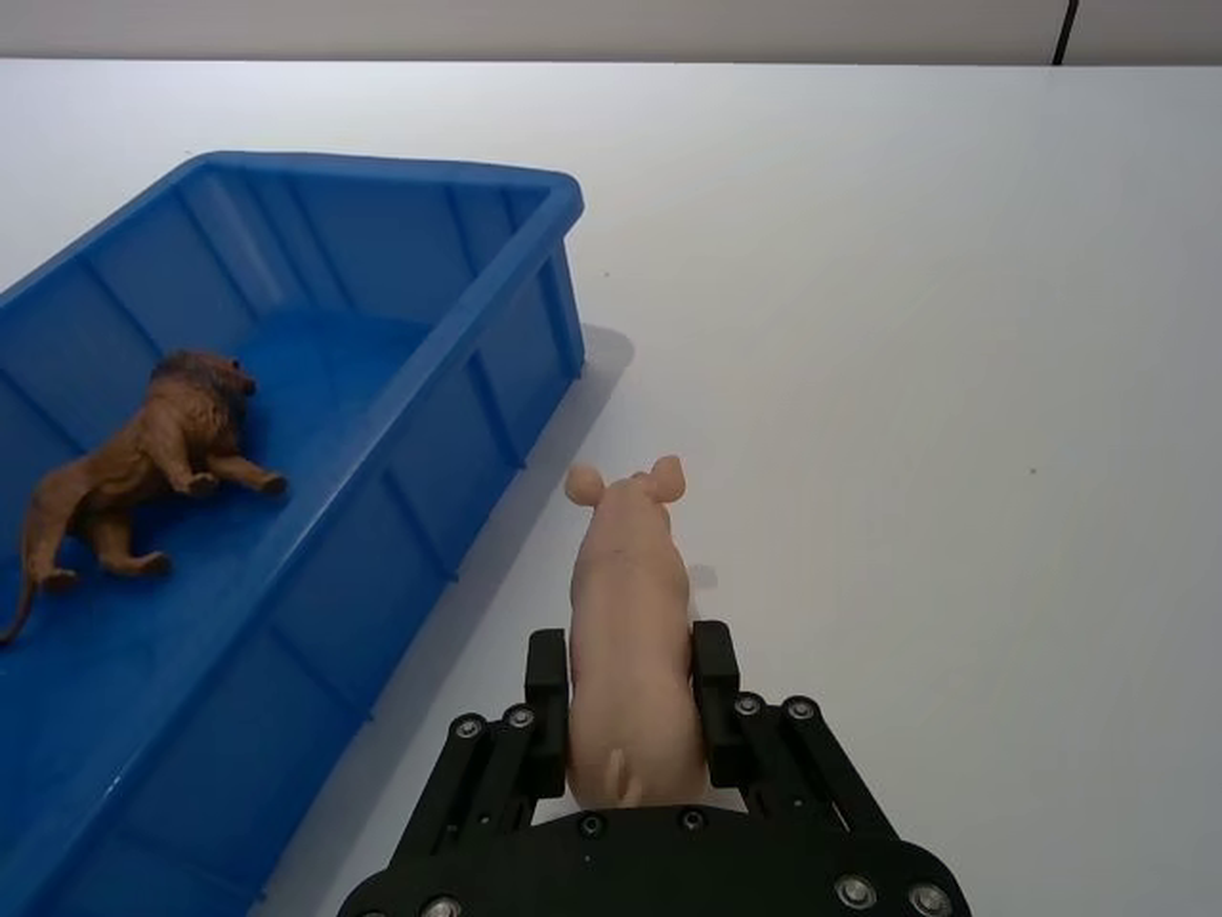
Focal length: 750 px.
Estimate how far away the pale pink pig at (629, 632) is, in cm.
16.2
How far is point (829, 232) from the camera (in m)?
0.332
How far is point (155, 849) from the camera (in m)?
0.147
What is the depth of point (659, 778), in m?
0.144
